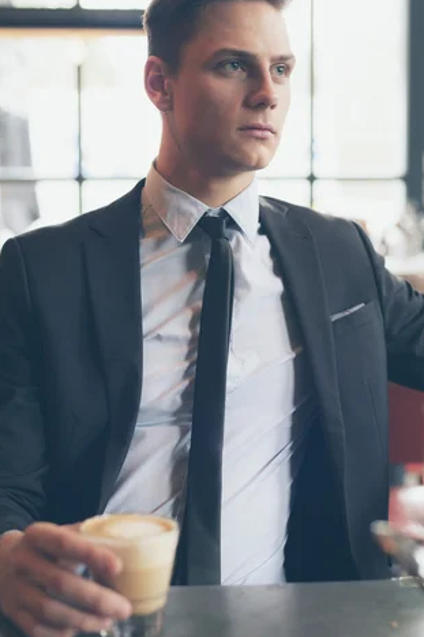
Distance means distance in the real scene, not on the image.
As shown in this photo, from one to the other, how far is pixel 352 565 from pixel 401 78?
6038 millimetres

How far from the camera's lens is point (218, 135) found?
1.64 m

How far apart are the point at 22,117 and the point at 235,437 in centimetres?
584

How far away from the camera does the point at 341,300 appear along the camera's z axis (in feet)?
5.59

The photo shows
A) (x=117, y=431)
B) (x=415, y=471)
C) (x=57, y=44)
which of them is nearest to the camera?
(x=117, y=431)

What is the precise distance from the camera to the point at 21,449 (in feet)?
4.85

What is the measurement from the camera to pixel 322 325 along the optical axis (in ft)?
5.42

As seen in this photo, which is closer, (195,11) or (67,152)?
(195,11)

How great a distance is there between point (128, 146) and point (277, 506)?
5.66 meters

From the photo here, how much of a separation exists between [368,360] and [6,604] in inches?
30.9

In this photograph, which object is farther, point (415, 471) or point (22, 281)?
point (415, 471)

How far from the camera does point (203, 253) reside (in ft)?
5.57

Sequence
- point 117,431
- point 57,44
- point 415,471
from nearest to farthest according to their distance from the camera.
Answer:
point 117,431, point 415,471, point 57,44

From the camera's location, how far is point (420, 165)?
7.20 m

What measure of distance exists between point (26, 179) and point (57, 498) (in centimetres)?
580

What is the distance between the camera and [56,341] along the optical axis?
153 cm

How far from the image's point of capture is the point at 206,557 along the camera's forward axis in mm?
1458

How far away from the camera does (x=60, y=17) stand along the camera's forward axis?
557 cm

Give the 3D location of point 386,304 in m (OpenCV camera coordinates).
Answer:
(0.29, -0.02, 1.76)

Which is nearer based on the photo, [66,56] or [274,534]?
[274,534]

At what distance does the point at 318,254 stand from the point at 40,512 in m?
0.61

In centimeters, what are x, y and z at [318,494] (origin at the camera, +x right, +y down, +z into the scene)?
(16, 27, 162)

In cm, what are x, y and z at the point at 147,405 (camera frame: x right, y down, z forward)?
(-10, 13, 158)
